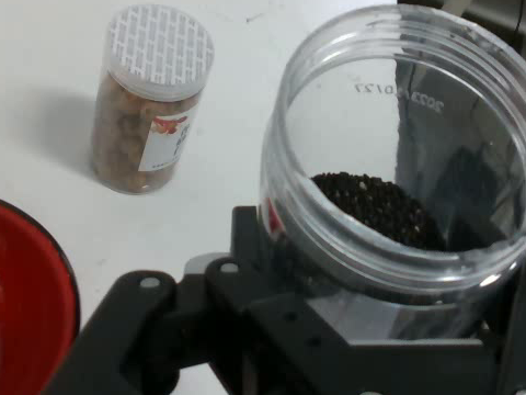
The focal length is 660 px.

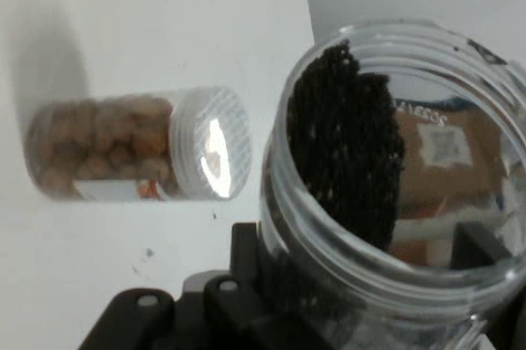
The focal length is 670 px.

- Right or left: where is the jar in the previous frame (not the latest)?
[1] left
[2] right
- [1] left
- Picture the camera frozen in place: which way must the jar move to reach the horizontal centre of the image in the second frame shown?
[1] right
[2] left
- [1] right
